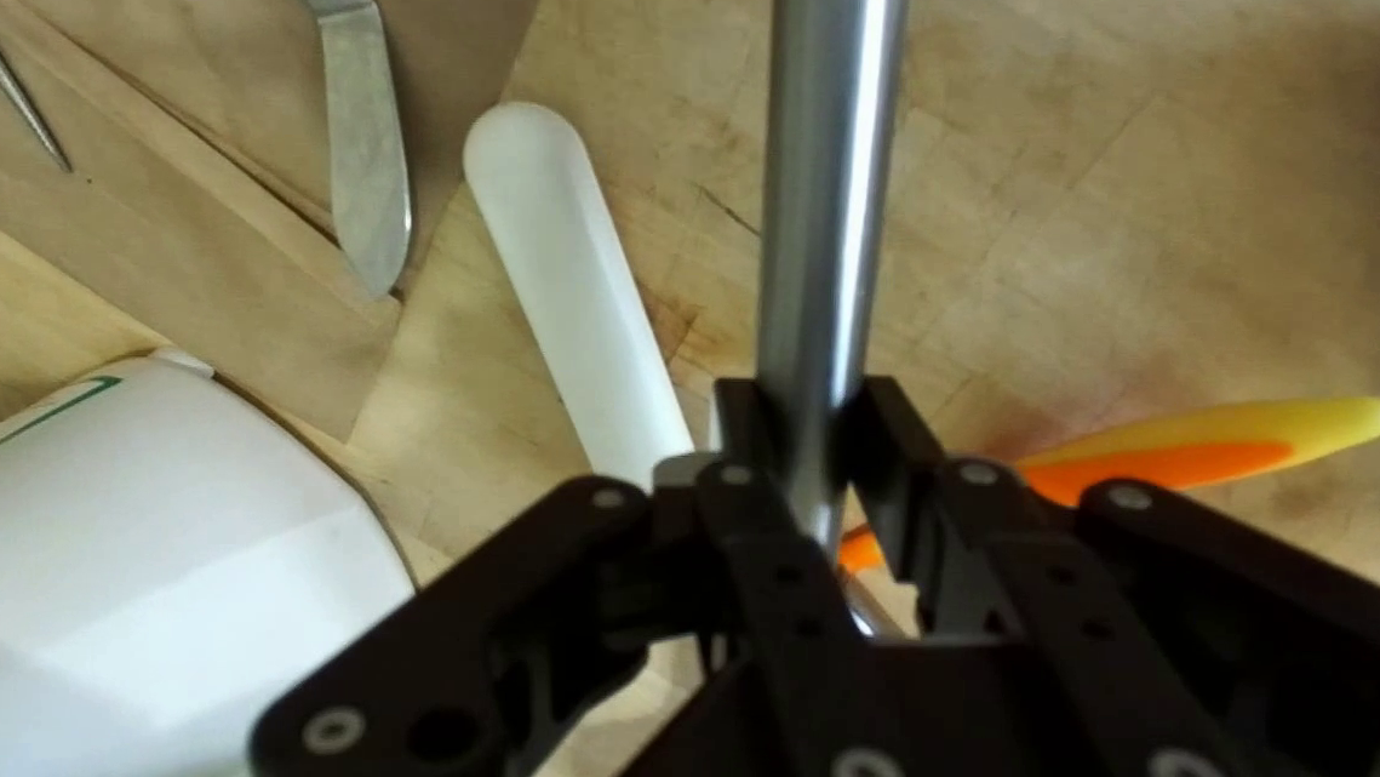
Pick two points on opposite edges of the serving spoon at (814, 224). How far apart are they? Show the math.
Physical size ≈ 1.9 cm
Opposite edges: (764, 222), (881, 228)
Size in the image = sqrt((881 - 764)^2 + (228 - 222)^2) = 117 px
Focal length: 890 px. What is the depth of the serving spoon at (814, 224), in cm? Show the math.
Distance from the camera = focal length * physical size / size in the image = 890 * 1.9 / 117 = 14.5 cm
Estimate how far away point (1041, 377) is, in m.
0.200
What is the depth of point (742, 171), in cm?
19.5
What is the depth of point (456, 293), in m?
0.239
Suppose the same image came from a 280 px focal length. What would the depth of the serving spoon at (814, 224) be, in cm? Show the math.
Distance from the camera = focal length * physical size / size in the image = 280 * 1.9 / 117 = 4.5 cm
